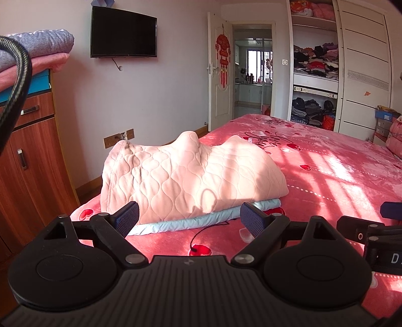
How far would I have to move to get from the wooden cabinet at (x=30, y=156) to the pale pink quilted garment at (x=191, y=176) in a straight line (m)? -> 0.701 meters.
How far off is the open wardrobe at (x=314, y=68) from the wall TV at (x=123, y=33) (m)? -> 2.338 meters.
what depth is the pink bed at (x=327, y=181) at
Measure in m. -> 0.590 meters.
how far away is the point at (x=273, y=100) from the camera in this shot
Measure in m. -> 2.661 meters.
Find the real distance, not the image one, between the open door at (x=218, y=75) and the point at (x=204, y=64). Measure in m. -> 0.330 meters.
